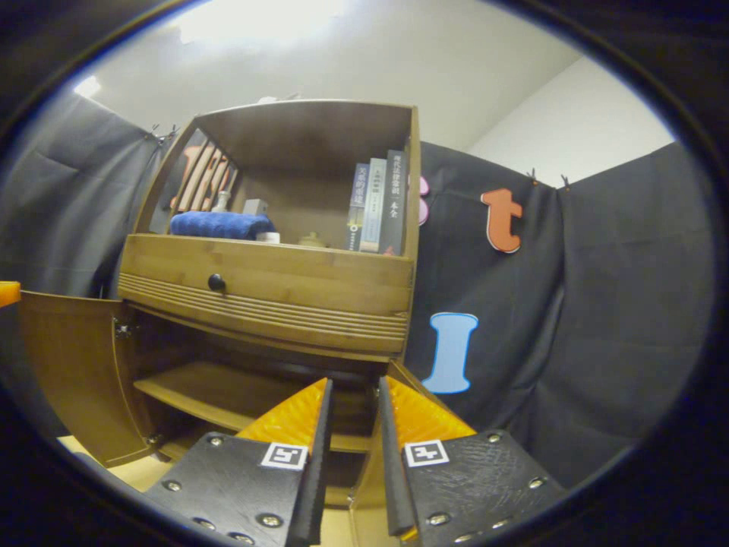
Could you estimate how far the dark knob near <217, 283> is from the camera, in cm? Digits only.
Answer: 28.9
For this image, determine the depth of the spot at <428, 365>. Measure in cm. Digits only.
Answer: 66.7
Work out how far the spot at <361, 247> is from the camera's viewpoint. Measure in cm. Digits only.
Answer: 44.5
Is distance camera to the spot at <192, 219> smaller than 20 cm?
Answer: No.
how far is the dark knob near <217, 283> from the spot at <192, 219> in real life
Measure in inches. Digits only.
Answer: 6.1
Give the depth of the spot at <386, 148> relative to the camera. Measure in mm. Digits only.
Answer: 550
